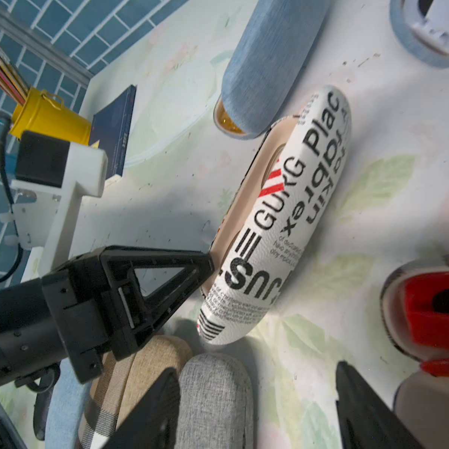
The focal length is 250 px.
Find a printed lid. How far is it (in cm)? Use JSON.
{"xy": [287, 217], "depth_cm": 14.2}
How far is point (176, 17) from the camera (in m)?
0.47
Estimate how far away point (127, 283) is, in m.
0.17
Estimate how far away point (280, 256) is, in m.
0.15
